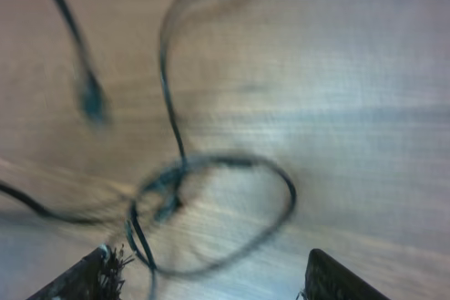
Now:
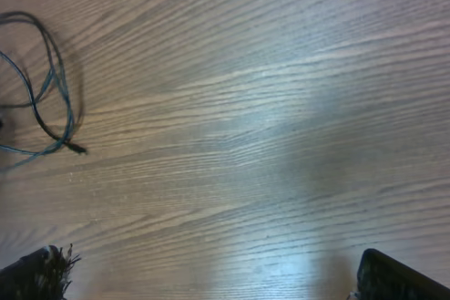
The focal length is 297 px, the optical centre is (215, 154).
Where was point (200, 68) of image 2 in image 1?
[360, 219]
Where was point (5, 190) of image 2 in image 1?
[12, 231]
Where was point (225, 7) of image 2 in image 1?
[433, 158]
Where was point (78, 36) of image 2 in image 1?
[199, 98]
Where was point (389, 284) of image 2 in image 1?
on the gripper
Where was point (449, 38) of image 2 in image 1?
out of view
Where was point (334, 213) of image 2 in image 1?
out of view
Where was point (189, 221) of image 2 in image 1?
out of view
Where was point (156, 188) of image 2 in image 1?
out of view
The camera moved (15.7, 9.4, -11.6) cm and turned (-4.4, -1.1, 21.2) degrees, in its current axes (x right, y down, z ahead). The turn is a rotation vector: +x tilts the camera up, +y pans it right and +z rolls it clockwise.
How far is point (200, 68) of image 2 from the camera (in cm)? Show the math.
Match in image 1: (360, 219)
Lens distortion: small
Corrected for the turn = (360, 219) rotated by (4.4, 1.1, -21.2) degrees = (376, 139)
Disparity in x = 376 - 200 = 176 px
Pixels from centre = 376 - 215 = 161 px
Depth = (focal length * move right - pixels from centre * move ahead) / disparity = (297 * 15.7 - 161 * (-11.6)) / 176 = (4662.9 - (-1867.6)) / 176 = 6530.5 / 176 = 37.1 cm
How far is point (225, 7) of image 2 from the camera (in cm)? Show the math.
Match in image 1: (433, 158)
Lens distortion: small
Corrected for the turn = (433, 158) rotated by (4.4, 1.1, -21.2) degrees = (427, 53)
Disparity in x = 427 - 225 = 202 px
Pixels from centre = 427 - 215 = 212 px
Depth = (focal length * move right - pixels from centre * move ahead) / disparity = (297 * 15.7 - 212 * (-11.6)) / 202 = (4662.9 - (-2459.2)) / 202 = 7122.1 / 202 = 35.3 cm
